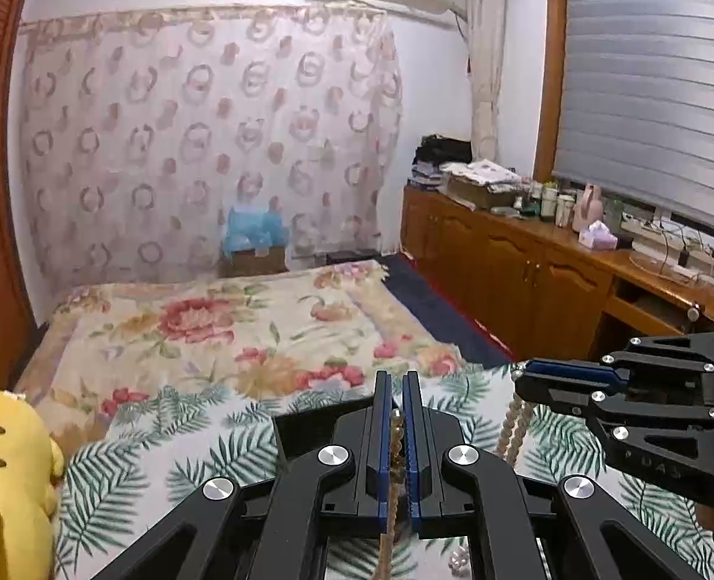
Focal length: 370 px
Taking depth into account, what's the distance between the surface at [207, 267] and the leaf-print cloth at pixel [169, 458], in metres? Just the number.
1.88
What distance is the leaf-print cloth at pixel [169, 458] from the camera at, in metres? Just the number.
0.34
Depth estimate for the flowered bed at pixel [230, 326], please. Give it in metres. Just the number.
1.14
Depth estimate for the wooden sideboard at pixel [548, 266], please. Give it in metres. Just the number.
1.42
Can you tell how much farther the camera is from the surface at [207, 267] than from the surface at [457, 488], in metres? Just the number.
2.00
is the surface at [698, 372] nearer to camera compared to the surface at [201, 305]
yes
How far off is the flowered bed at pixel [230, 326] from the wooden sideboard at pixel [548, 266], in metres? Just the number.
1.27
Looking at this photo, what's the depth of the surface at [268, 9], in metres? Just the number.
1.59
